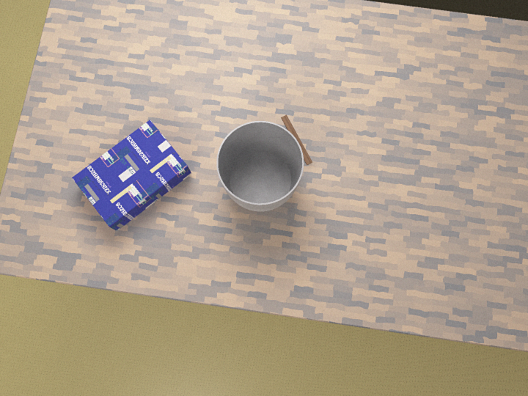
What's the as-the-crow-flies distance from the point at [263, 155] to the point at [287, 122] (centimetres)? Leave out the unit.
7.5
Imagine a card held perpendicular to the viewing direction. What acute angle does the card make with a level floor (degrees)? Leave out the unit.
12
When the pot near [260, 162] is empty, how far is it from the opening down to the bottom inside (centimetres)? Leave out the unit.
10.6
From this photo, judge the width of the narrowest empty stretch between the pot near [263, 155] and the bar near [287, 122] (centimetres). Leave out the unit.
3.0
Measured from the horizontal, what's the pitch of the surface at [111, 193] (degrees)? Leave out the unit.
0
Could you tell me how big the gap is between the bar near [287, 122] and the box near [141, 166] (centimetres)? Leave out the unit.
18.2
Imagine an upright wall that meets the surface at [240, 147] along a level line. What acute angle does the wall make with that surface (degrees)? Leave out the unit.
9
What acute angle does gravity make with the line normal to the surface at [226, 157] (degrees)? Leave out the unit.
84
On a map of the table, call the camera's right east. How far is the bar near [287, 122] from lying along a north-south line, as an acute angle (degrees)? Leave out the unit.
27
